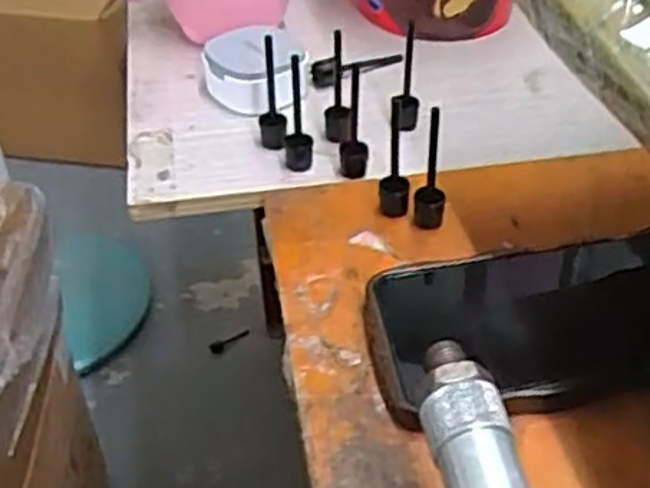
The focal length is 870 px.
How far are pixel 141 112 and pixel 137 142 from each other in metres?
0.031

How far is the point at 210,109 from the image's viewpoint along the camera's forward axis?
490mm

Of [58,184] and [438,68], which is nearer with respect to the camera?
[438,68]

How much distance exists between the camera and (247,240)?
1466 millimetres

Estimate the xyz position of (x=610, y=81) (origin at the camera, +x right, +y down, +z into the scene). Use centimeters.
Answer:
(9.5, -5.4, 27.6)

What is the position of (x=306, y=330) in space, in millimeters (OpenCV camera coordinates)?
(-7, 36, 365)

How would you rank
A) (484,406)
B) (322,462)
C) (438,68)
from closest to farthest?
1. (484,406)
2. (322,462)
3. (438,68)

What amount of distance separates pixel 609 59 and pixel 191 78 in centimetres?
29.7

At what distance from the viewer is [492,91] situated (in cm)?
51.3

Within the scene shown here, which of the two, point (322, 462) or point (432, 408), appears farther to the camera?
point (322, 462)

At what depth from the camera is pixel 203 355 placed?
1.290m

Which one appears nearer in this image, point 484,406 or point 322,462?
point 484,406

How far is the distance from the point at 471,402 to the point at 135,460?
985 mm

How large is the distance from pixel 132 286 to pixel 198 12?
85.0 cm

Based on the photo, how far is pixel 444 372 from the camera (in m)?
0.253

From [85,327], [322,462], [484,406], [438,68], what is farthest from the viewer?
[85,327]

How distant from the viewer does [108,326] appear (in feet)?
4.324

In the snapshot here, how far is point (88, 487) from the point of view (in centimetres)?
104.3

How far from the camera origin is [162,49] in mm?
546

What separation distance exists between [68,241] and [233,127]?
0.975 meters

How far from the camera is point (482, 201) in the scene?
42.1cm

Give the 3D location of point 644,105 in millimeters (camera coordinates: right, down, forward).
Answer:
(100, -43, 260)

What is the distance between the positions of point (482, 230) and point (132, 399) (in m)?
0.931
